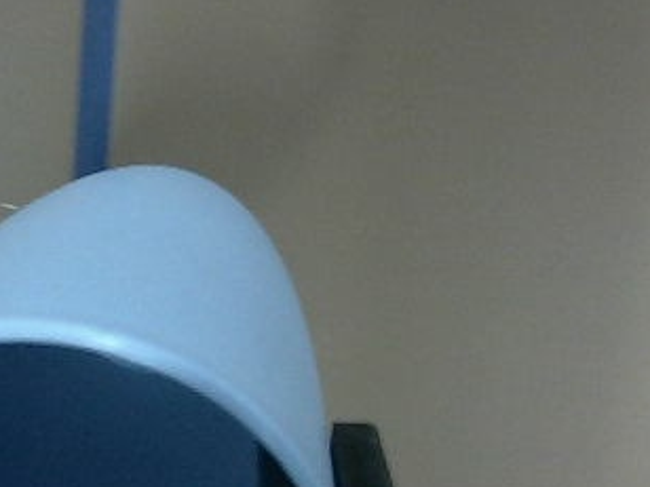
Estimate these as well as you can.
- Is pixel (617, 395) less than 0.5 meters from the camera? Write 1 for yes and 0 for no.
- 1
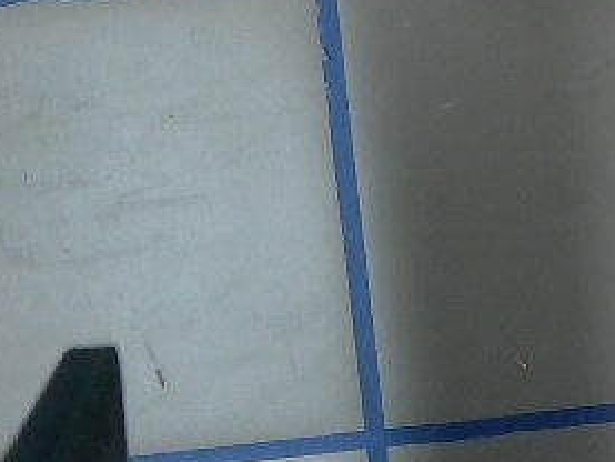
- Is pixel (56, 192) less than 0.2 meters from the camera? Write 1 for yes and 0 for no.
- 0
